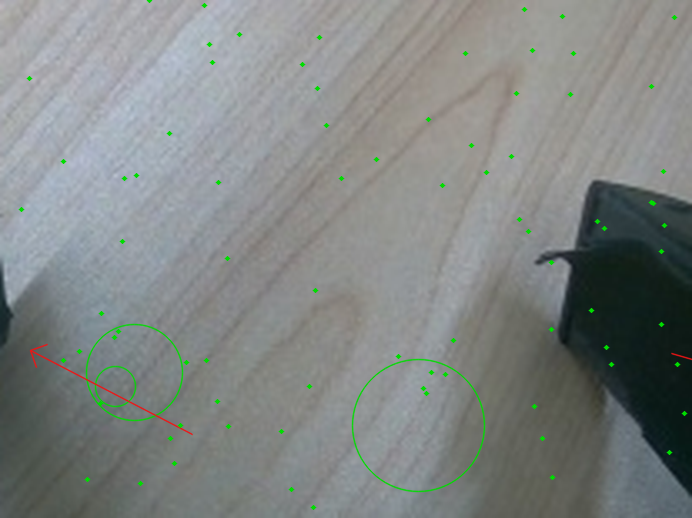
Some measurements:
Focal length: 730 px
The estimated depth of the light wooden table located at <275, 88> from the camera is 117 millimeters.
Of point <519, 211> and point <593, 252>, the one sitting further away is point <519, 211>.
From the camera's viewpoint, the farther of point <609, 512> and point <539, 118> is point <539, 118>.
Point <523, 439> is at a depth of 101 millimeters.
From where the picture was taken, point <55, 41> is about 115 millimeters away.
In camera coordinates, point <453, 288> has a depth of 108 millimeters.
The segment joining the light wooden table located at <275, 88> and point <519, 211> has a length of 43 millimeters.
